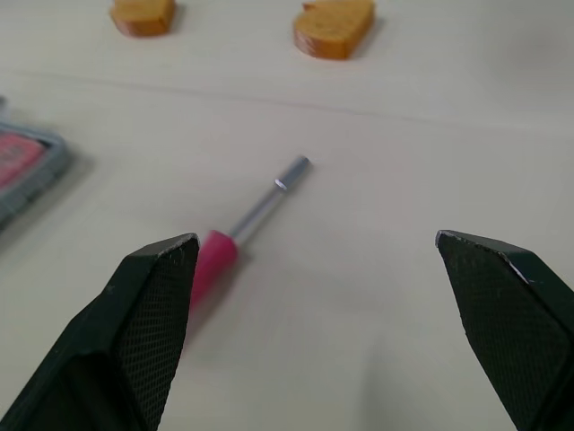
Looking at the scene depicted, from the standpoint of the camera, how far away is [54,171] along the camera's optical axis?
25.9 centimetres

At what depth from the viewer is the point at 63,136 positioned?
30.3 cm

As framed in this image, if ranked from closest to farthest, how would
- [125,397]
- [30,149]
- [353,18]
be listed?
[125,397] < [30,149] < [353,18]

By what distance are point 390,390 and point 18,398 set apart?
0.364ft

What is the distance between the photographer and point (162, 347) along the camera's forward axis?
0.072 metres

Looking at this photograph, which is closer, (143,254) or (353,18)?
(143,254)

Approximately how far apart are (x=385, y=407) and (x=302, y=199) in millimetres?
140

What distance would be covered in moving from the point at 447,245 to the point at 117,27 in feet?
1.723

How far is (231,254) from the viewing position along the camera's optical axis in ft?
0.653

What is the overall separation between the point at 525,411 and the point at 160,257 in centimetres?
7.8

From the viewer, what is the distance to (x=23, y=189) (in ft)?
0.796

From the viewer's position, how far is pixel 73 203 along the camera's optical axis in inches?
9.68

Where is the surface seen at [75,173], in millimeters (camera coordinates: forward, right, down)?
(268, -162, -32)

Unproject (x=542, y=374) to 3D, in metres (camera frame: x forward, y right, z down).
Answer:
(0.062, 0.045, 0.028)

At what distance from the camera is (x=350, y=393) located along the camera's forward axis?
13.1 cm

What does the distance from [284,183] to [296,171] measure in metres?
0.013

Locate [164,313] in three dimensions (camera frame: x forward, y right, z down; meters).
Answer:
(0.074, -0.026, 0.021)

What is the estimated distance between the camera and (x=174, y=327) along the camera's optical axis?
0.079m

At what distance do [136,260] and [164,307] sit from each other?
0.011 meters

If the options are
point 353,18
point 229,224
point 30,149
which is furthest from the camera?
point 353,18

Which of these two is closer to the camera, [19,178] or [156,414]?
[156,414]

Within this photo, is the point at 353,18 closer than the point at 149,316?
No

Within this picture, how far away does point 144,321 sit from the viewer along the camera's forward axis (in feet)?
0.213
